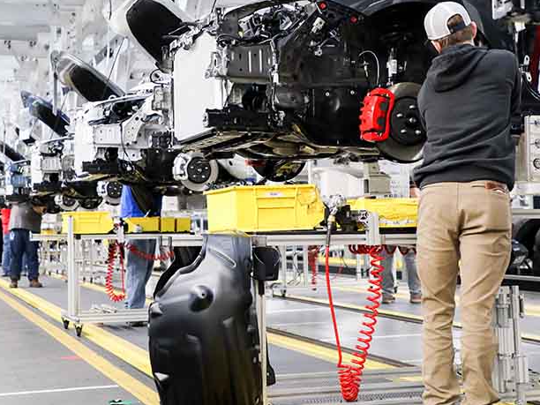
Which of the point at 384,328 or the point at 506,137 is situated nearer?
the point at 506,137

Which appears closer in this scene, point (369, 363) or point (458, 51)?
point (458, 51)

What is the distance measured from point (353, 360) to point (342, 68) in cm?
197

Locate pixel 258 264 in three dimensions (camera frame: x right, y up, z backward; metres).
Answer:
(-0.05, -0.26, -3.54)

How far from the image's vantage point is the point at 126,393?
15.2 feet

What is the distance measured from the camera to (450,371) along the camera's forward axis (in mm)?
3322

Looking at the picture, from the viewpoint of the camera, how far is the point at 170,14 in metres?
6.02

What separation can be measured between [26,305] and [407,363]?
644 cm

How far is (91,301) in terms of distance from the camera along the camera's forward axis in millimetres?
11070

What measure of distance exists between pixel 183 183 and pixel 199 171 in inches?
7.2

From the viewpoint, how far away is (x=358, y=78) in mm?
5153

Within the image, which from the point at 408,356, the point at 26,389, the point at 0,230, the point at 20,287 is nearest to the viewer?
the point at 26,389

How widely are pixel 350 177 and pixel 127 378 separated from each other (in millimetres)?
2970

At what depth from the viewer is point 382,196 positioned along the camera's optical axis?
5125mm

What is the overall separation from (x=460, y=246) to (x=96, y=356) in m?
3.47

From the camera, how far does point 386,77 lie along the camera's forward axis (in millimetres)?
5131

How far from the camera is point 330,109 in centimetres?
512

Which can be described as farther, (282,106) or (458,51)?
(282,106)

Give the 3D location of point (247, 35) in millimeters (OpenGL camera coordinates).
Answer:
(-132, 975, -4896)

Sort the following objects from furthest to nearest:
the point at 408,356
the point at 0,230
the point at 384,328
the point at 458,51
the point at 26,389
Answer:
the point at 0,230 > the point at 384,328 > the point at 408,356 > the point at 26,389 > the point at 458,51

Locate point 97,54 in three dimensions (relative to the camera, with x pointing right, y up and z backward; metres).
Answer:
(-3.32, 2.86, -16.05)

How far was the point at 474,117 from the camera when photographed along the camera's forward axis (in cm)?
324

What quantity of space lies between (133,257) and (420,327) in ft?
8.98
